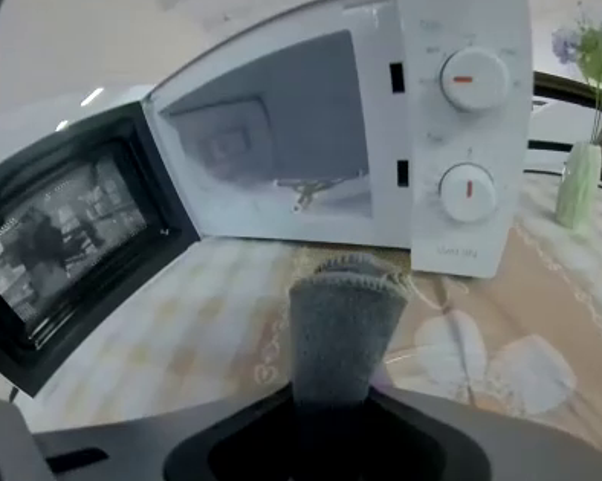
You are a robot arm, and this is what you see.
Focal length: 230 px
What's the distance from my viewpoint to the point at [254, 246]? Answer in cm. 33.2 cm
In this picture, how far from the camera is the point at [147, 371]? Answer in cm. 18.2 cm
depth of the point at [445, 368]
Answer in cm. 12.2 cm
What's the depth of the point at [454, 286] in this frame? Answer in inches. 7.1 in
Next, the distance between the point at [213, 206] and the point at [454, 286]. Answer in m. 0.357 m
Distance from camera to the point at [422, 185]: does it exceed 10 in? no
